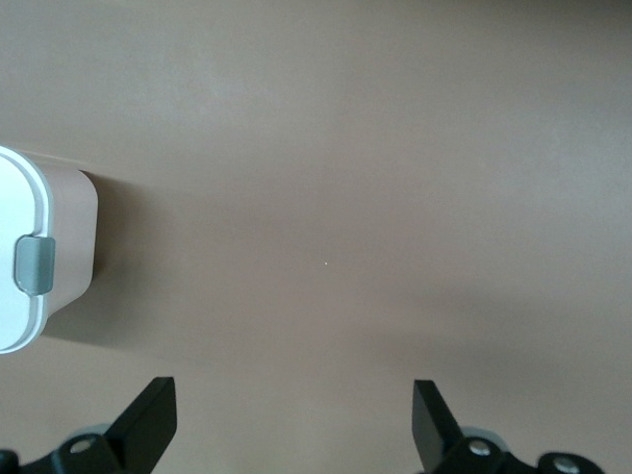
1. Aligning with the lid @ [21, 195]. Lateral correction? Vertical correction? Answer in a sentence.
Shift it 0.310 metres to the left and 0.080 metres up.
2. Tell me whether the jaws would still fall short of the lid once pushed 0.5 metres along their axis. Answer yes or no.
No
